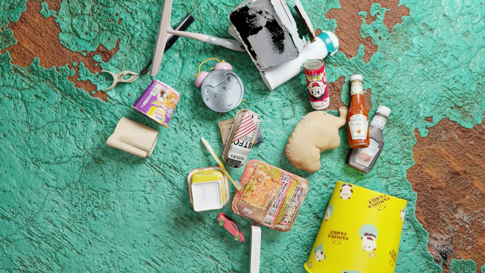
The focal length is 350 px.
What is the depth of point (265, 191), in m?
0.939
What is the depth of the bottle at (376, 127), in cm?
100.0
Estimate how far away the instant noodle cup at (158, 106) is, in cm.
93.8
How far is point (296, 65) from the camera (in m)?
0.924
